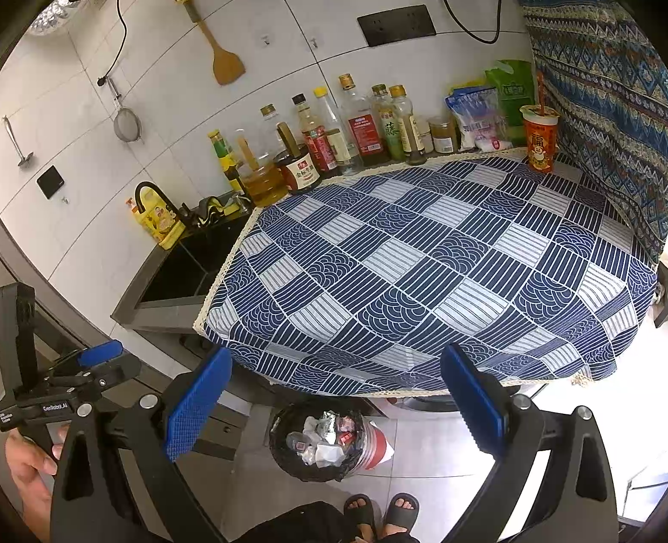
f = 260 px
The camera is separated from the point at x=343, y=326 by 0.363 metres.
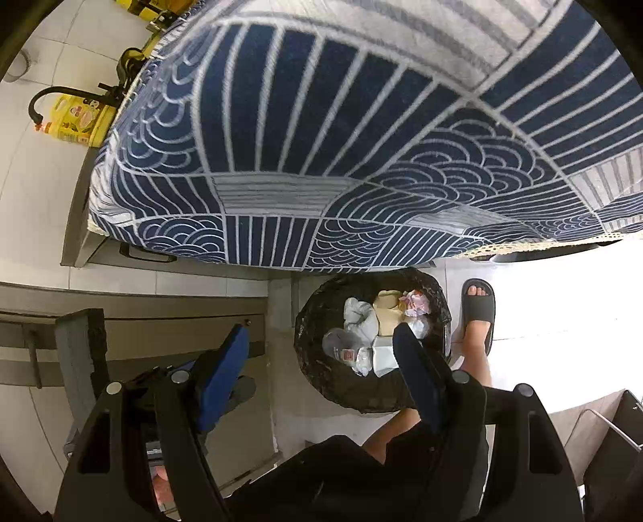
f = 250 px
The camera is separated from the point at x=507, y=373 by 0.621 metres.
